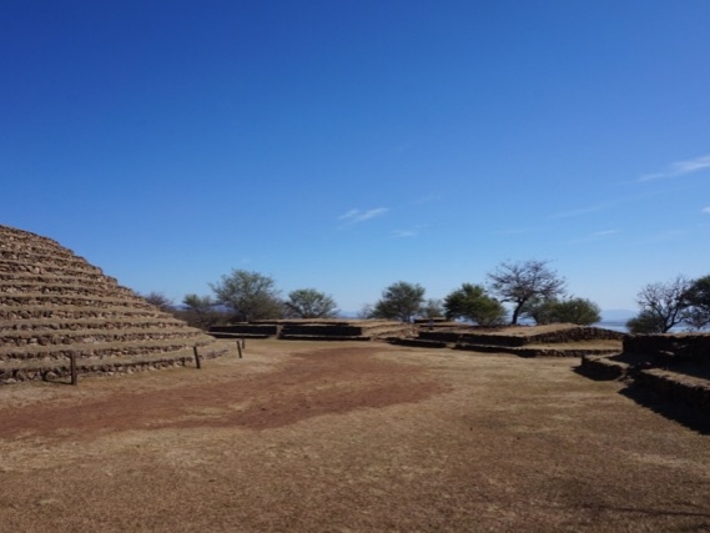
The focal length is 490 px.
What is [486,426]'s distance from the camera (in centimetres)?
862

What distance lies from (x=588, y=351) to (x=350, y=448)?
18088 millimetres

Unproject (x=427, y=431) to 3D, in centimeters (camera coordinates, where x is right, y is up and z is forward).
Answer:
(125, -283, 833)

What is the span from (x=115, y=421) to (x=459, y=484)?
7064mm

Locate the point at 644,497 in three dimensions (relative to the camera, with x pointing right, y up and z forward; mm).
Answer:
(2995, -2389, 4951)

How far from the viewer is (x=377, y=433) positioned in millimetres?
8193

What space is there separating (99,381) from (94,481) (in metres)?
9.56

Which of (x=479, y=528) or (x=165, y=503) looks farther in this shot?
(x=165, y=503)

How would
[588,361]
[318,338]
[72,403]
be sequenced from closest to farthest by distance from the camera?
[72,403] < [588,361] < [318,338]

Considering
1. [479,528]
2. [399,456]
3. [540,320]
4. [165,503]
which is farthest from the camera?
[540,320]

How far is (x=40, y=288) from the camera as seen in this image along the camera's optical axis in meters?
19.3

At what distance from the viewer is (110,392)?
13.1 metres

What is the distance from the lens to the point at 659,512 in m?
4.54

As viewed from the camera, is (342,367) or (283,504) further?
(342,367)

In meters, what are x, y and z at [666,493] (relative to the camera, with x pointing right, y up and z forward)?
(3.27, -2.38, 5.01)

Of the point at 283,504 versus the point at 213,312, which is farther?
the point at 213,312

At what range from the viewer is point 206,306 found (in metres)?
59.9

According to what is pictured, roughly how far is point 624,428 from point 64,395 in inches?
498

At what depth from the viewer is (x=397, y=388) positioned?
43.1 ft

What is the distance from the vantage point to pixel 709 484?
5.19 meters

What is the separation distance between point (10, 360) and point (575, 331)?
2412cm

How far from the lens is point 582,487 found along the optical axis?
534 centimetres

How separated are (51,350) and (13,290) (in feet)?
15.5
